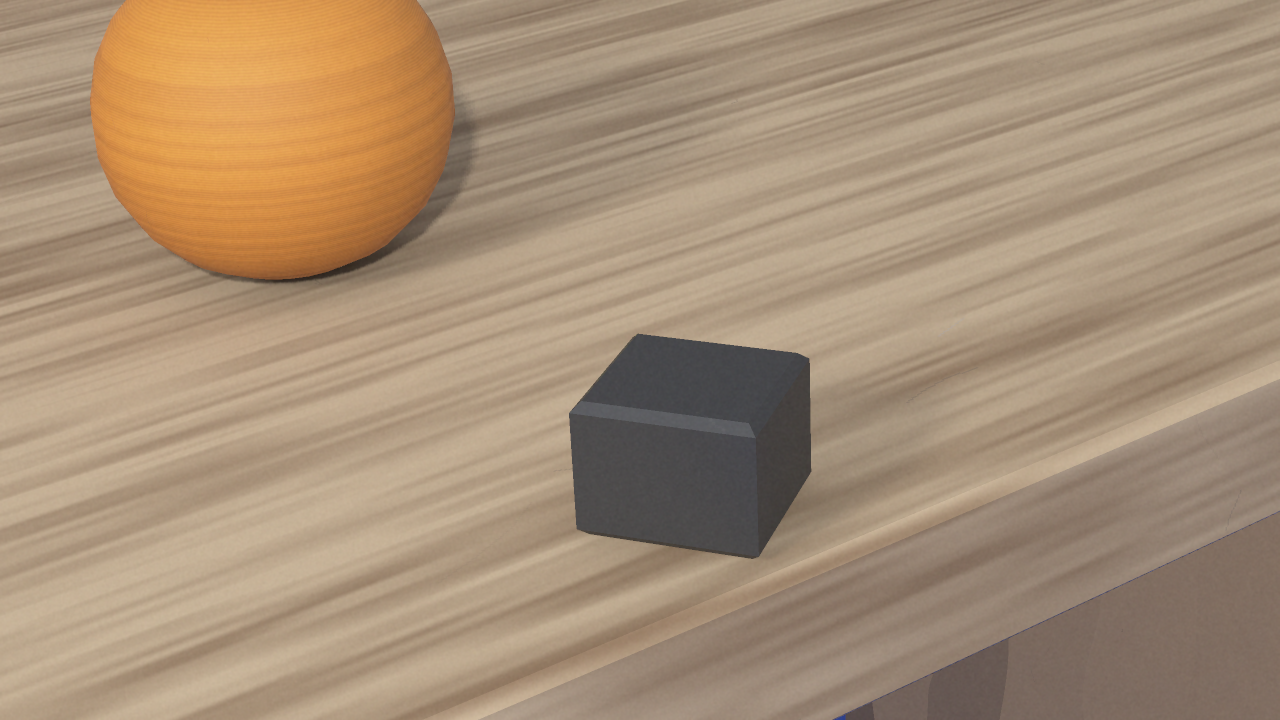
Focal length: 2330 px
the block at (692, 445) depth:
32.9 cm
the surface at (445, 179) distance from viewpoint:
47.4 cm
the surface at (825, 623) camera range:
33.9 cm
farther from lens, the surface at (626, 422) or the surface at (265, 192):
the surface at (265, 192)
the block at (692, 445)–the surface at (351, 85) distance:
10.8 cm
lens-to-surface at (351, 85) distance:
40.0 cm
